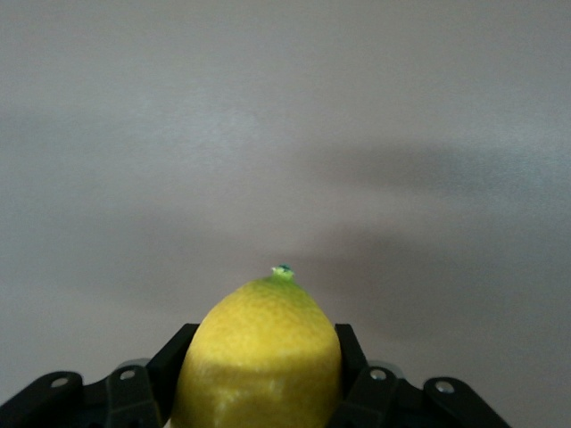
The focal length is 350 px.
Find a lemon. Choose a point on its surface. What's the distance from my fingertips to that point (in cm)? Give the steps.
Where the fingertips would meet: at (266, 348), depth: about 16.4 cm
Lemon: at (262, 363), depth: about 10.8 cm
Forward = object depth - fingertip depth = 10.8 - 16.4 = -5.6 cm
Right of the fingertips: about 0.2 cm
Down from the fingertips: about -1.7 cm
Total distance = sqrt(forward^2 + right^2 + down^2) = sqrt((-5.6)^2 + 0.2^2 + (-1.7)^2) = 5.9 cm
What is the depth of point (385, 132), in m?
0.26
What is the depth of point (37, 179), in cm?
28.5
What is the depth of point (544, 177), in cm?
25.1
